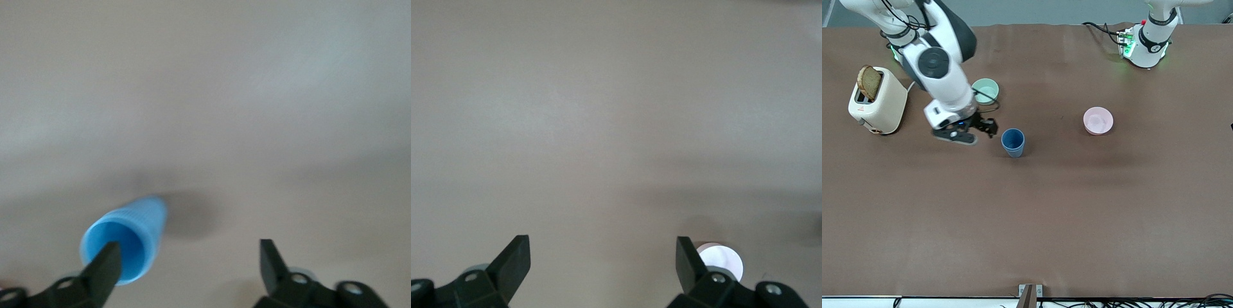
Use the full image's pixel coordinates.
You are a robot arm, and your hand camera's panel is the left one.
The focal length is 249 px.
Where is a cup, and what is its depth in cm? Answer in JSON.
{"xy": [126, 238], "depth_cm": 32.1}
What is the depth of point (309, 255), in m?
0.398
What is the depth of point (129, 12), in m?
0.366
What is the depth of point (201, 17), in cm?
36.1
